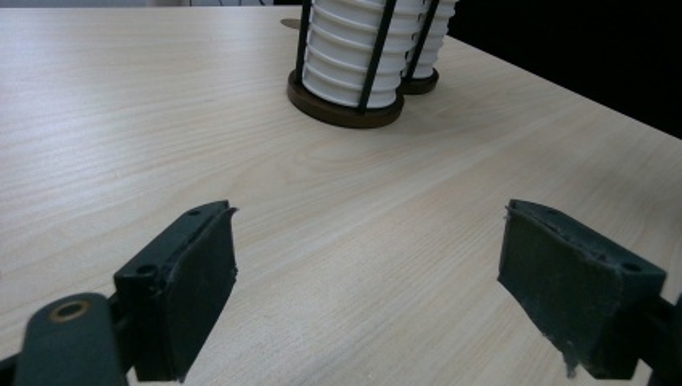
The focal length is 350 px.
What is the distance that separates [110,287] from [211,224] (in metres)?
0.10

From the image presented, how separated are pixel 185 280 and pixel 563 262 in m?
0.08

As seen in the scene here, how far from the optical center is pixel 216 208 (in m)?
0.09

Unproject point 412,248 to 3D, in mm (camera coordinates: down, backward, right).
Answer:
(31, -198, 40)

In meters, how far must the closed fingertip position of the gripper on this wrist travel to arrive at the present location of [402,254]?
0.09

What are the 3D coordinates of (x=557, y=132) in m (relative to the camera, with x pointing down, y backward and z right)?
(-0.064, -0.365, 0.227)

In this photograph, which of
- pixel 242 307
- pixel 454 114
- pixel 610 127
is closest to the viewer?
pixel 242 307

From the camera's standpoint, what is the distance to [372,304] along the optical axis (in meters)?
0.17

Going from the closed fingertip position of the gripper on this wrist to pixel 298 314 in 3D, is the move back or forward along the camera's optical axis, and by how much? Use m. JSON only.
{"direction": "forward", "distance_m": 0.040}

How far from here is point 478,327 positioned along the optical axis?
0.545 feet

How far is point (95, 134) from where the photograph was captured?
0.724 feet

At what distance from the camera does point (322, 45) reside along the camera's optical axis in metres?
0.27

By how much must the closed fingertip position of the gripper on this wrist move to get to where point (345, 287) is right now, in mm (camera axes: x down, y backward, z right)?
(38, -56, -8)

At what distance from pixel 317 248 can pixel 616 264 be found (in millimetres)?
136

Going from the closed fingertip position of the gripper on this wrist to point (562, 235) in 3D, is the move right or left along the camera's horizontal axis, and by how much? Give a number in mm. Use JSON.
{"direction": "right", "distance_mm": 39}

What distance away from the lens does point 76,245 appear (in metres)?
0.16

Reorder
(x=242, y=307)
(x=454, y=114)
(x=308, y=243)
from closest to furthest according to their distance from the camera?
(x=242, y=307) → (x=308, y=243) → (x=454, y=114)

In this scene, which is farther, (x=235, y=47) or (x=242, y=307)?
(x=235, y=47)

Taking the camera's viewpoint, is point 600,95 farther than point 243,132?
Yes

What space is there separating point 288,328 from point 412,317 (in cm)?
5.8

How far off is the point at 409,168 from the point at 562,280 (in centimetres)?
18.8

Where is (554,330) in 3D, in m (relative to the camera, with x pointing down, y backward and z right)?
(0.031, -0.079, 0.049)

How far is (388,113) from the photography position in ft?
0.96

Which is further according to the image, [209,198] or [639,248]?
[639,248]

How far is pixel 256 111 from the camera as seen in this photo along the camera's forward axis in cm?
27.9

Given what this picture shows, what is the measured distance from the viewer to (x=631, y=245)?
24.1 cm
